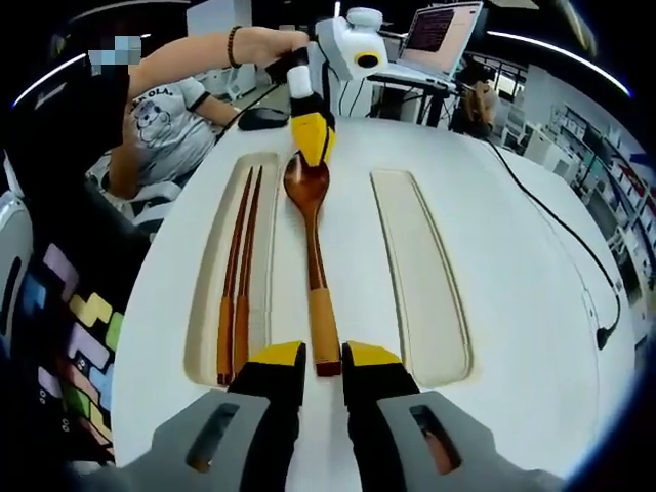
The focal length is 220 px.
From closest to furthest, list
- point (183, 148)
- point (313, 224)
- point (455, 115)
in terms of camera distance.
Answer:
1. point (313, 224)
2. point (183, 148)
3. point (455, 115)

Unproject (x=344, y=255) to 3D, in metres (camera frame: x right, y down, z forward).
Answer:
(0.016, 0.008, 0.174)

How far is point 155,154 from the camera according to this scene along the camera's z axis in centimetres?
42.1

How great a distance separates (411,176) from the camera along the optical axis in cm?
25.2

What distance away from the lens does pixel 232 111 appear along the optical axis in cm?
61.1

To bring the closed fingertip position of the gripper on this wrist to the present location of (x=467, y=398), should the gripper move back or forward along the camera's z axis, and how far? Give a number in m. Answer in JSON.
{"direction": "back", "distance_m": 0.030}

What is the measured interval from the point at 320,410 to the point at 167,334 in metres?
0.122

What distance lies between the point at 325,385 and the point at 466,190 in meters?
0.289

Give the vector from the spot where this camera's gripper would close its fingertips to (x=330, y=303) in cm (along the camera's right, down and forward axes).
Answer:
(-0.8, -1.6, 1.4)

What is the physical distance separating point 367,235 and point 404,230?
38mm

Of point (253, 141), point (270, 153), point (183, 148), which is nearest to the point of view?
point (270, 153)

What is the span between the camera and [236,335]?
128mm

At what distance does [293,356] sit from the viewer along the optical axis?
9.0 centimetres

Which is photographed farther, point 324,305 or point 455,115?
point 455,115

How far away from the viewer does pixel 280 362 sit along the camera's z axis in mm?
83

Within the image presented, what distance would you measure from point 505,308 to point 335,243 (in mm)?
172

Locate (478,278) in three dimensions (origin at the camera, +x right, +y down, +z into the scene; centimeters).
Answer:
(14.0, 3.0, 16.1)

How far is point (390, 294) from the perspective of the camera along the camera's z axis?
15.3cm

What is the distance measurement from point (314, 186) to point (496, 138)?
8.026ft

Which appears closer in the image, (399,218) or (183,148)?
(399,218)

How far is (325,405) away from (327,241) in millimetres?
127

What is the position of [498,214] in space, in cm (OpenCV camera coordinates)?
(23.3, -4.2, 22.0)

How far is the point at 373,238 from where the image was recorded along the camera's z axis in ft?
0.612

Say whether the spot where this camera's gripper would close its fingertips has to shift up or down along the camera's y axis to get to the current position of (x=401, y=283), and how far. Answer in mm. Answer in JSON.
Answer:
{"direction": "up", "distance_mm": 26}

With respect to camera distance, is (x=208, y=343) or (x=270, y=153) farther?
(x=270, y=153)

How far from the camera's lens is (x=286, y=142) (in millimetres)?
302

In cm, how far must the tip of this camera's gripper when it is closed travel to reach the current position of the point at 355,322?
1.5
